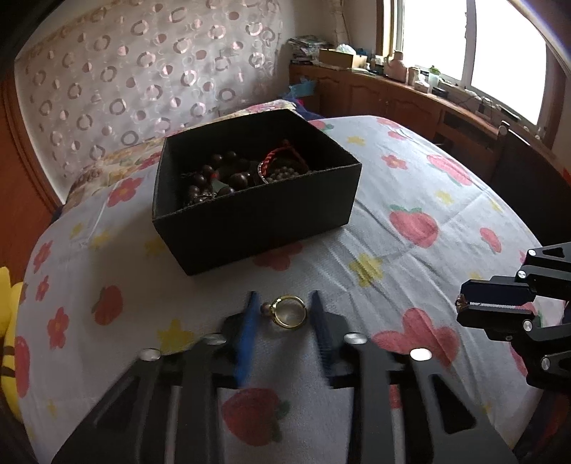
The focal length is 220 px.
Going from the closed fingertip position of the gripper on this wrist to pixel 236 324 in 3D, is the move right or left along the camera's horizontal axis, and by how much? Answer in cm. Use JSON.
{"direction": "left", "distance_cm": 2.2}

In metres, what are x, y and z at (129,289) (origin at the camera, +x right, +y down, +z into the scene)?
(-0.120, 0.036, 0.135)

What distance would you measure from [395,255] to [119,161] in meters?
1.232

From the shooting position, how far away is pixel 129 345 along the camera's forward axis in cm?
10.8

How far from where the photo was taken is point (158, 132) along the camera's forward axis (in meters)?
1.495

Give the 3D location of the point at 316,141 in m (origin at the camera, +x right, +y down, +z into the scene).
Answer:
(0.025, -0.083, 0.165)

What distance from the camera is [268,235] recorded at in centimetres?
14.2

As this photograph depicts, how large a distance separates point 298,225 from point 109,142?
6.693ft

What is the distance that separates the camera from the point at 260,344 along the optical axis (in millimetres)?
114

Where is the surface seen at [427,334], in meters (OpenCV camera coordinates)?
(0.091, 0.058, 0.110)

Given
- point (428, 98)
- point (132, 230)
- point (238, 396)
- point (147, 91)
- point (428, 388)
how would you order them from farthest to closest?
point (147, 91)
point (428, 98)
point (132, 230)
point (238, 396)
point (428, 388)

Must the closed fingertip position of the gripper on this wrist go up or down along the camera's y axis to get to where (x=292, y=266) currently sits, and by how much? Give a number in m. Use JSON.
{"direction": "up", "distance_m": 0.019}

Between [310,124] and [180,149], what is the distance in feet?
0.403

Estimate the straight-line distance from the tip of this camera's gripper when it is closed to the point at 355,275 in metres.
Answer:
0.051

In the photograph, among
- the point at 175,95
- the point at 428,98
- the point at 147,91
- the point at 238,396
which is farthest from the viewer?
the point at 175,95

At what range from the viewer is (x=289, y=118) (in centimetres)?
19.4

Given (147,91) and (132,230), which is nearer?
(132,230)

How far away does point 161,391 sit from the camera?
0.054 m

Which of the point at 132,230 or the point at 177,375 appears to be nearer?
the point at 177,375

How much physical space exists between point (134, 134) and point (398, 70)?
6.969 feet

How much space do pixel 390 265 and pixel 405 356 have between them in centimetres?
8.8

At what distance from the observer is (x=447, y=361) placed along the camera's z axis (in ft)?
0.313

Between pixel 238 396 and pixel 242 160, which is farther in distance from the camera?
pixel 242 160

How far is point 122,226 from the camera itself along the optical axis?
18.0cm

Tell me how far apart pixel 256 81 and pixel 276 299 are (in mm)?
2108

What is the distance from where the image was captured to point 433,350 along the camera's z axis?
0.102 m

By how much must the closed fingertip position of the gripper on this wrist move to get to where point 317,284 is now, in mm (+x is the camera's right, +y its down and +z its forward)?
(21, -8, 7)
